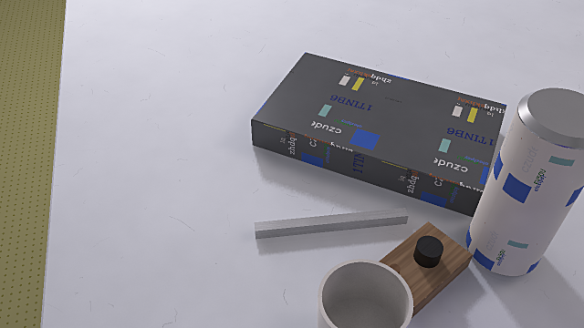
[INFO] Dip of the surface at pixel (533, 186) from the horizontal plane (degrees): 90 deg
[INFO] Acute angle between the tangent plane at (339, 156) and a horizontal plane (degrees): 90 deg
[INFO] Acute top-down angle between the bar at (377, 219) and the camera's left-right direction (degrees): 8 deg
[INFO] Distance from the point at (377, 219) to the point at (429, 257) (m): 0.058 m
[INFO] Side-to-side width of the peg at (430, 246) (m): 0.018 m
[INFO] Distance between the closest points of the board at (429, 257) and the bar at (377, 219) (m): 0.015 m
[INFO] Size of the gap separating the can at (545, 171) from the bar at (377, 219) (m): 0.045 m
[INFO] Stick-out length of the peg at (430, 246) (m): 0.013 m
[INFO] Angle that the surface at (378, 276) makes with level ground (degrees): 88 deg
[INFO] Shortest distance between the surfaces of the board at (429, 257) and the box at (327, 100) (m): 0.031 m
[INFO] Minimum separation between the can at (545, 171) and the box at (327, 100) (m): 0.007 m
